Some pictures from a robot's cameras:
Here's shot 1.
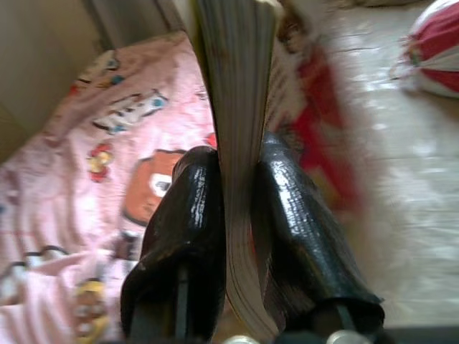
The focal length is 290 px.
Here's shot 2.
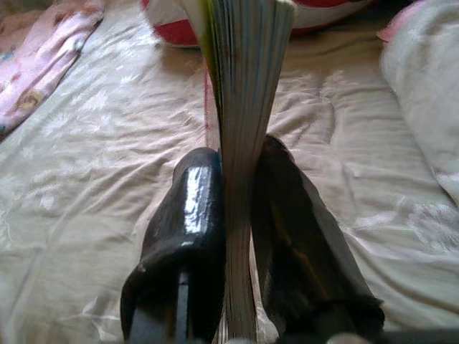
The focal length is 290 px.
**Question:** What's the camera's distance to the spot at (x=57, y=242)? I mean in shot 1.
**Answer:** 517 millimeters.

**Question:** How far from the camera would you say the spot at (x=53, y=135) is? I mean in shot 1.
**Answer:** 802 millimeters.

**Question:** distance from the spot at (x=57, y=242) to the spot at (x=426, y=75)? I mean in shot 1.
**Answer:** 789 millimeters.

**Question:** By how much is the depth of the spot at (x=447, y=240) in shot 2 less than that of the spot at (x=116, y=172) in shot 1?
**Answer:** 346 millimeters.

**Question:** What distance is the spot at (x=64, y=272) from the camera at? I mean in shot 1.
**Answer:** 409 millimeters.

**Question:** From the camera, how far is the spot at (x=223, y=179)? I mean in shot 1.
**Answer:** 75 millimeters.

